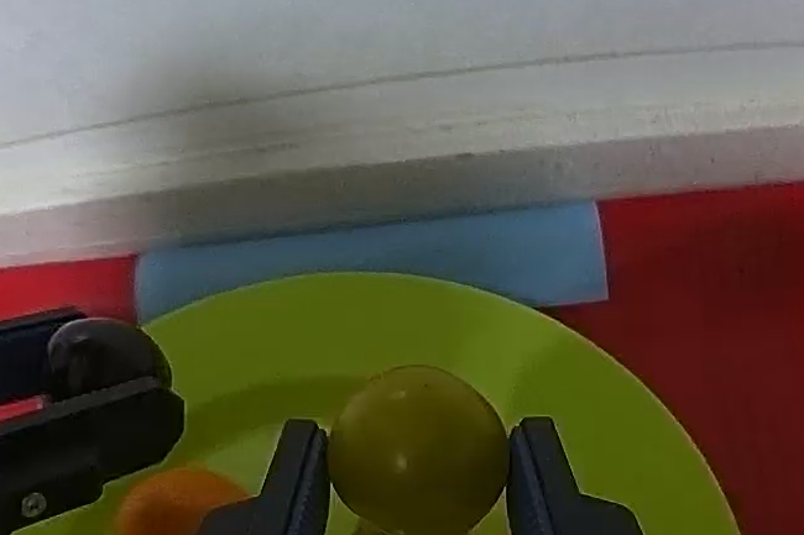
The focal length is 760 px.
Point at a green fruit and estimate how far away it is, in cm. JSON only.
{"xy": [416, 447], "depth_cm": 10.8}
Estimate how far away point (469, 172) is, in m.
0.23
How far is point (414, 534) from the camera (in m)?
0.11
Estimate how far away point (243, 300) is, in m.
0.23
